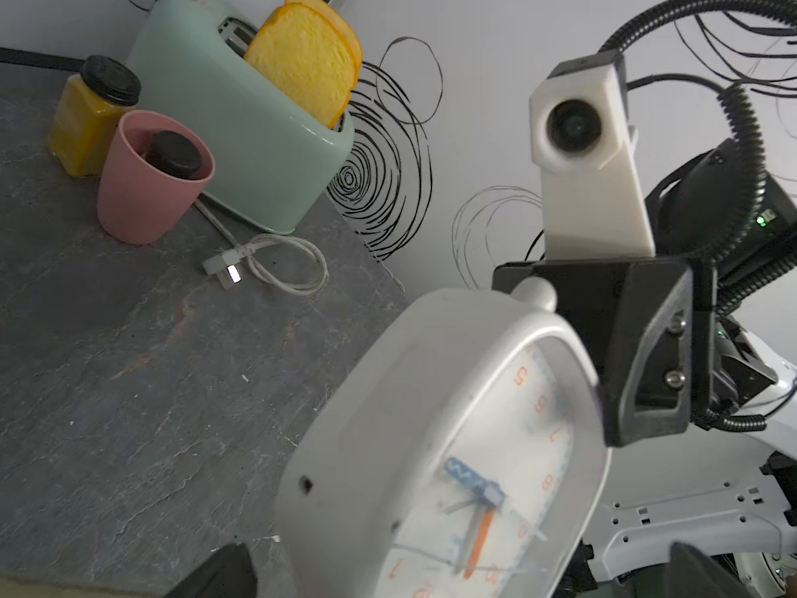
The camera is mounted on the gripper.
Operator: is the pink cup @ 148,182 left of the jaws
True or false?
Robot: true
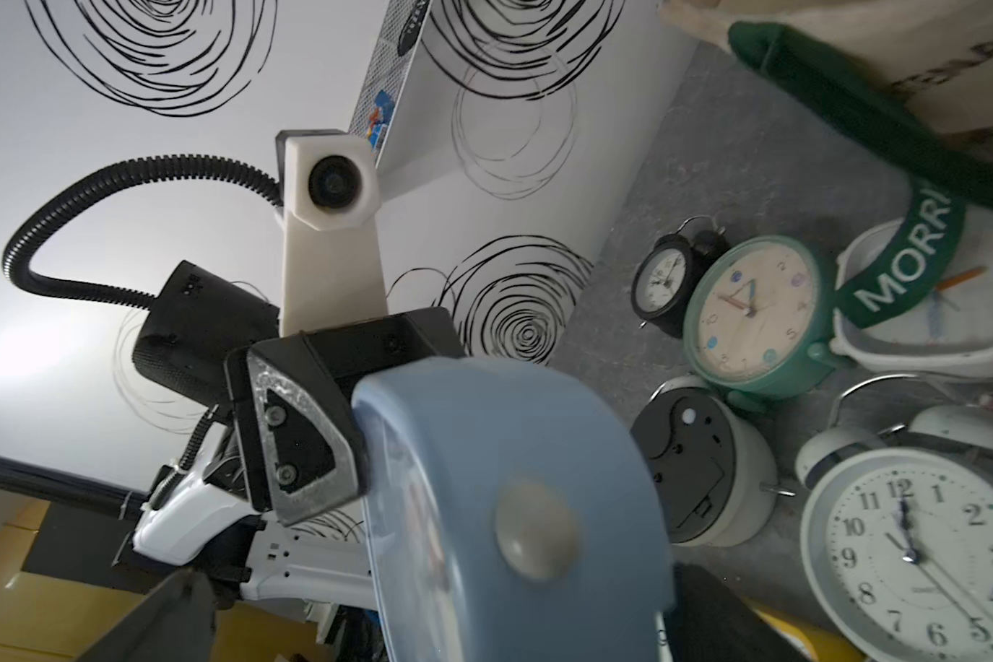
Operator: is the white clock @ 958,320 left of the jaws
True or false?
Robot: false
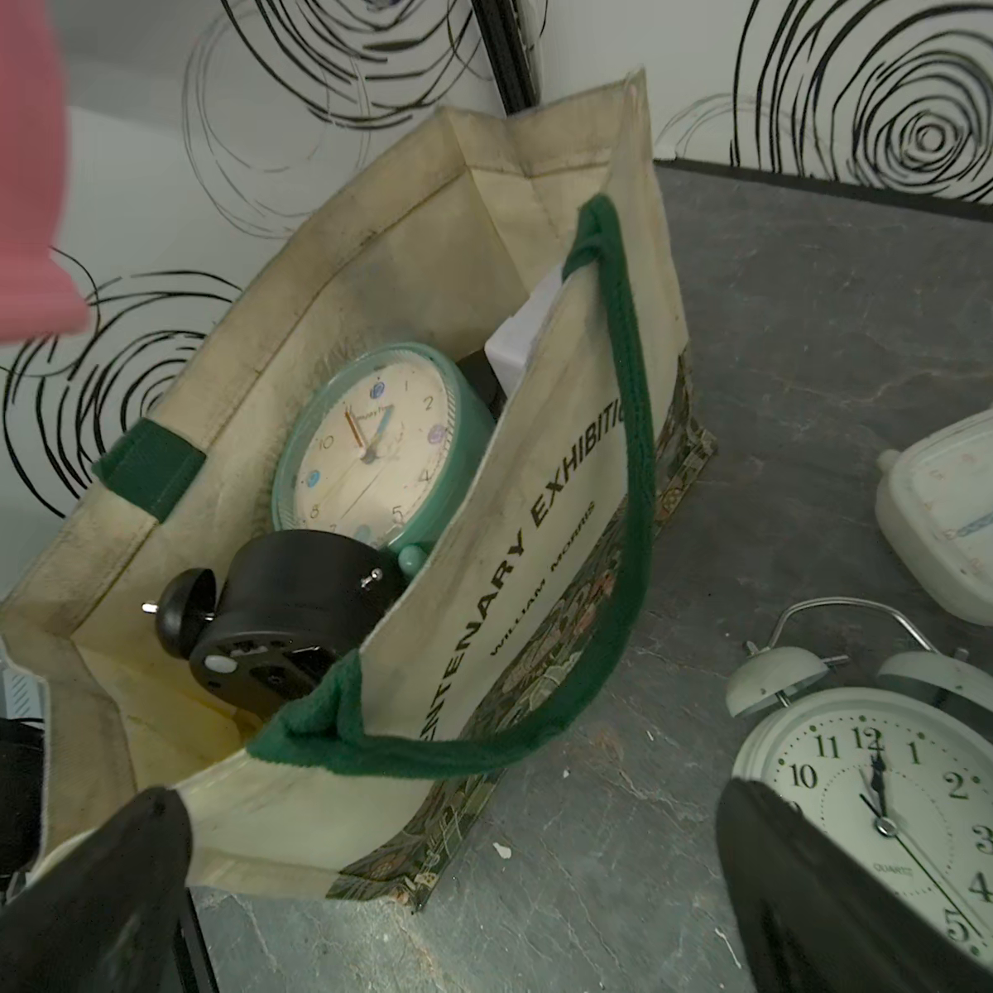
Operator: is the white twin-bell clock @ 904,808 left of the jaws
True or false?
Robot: false
